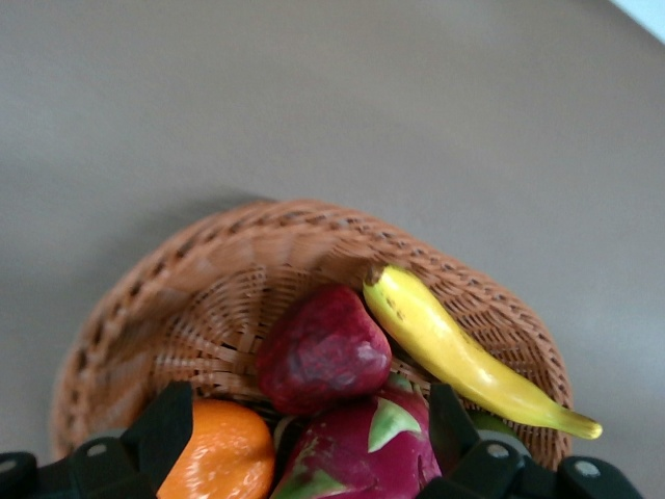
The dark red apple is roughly 75 mm across.
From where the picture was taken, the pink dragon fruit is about 207 mm away.
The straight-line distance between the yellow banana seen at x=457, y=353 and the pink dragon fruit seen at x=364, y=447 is 88 mm.
